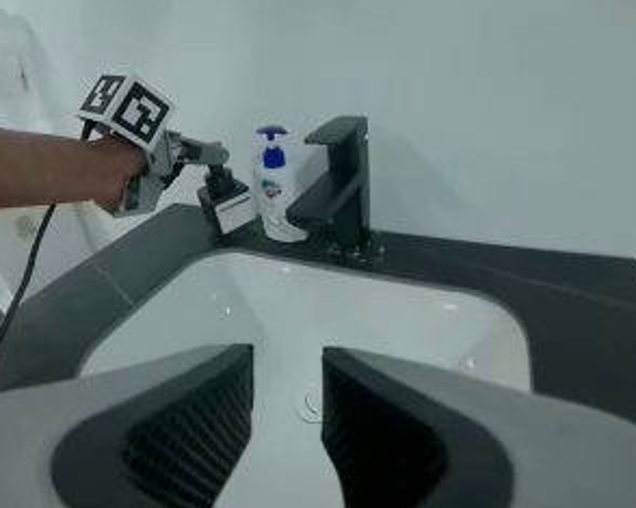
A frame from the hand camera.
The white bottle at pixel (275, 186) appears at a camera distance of 42.8 cm.
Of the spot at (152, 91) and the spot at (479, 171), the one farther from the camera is the spot at (479, 171).
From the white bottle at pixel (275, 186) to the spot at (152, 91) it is 19.8 cm.
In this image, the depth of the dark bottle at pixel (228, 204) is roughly 45.8 cm.
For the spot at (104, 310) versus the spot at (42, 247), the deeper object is the spot at (42, 247).
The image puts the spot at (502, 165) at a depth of 37.1 cm.
